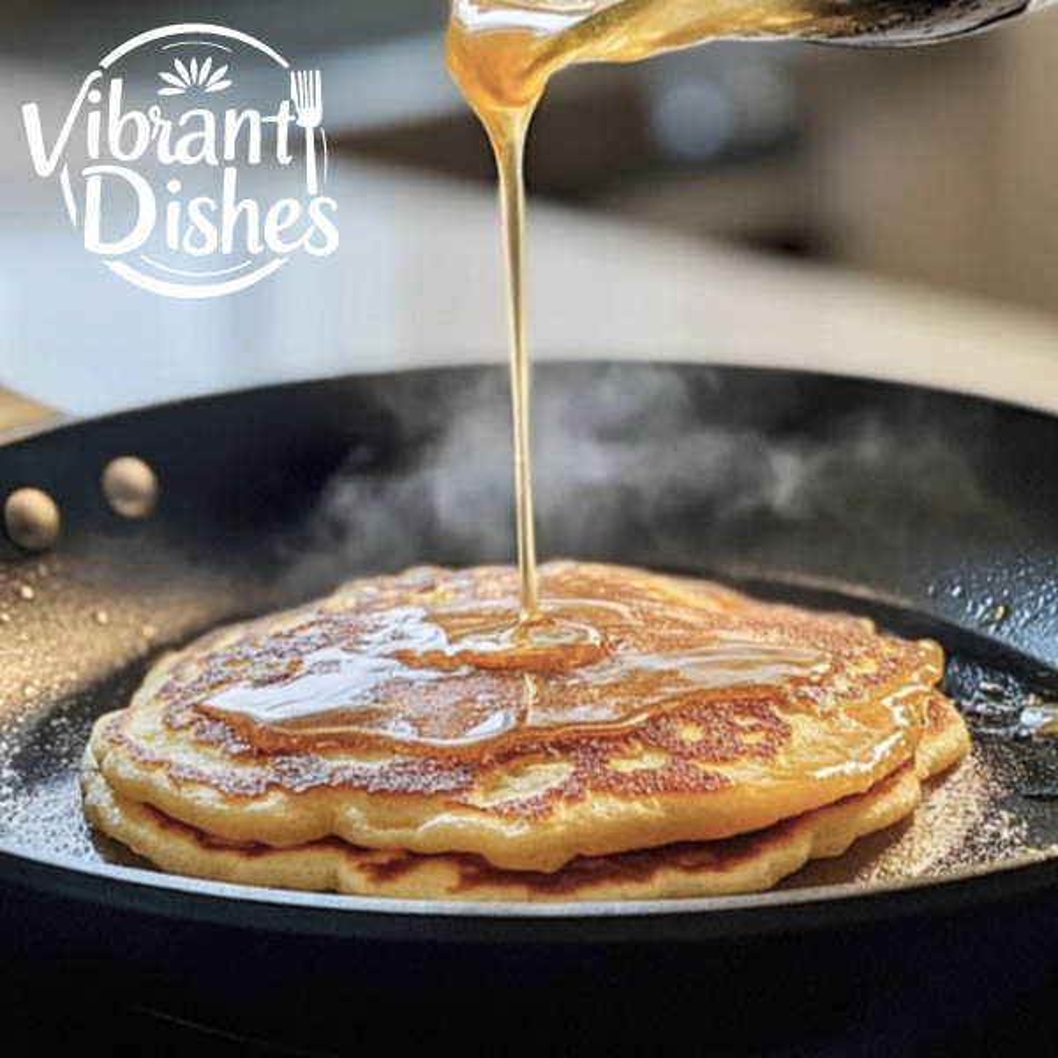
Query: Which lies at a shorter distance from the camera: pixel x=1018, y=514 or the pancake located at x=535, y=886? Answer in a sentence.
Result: The pancake located at x=535, y=886 sits closer.
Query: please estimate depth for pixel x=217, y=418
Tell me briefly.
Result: 66.9 cm from the camera.
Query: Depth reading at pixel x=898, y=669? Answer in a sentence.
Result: It's about 54.4 cm away.
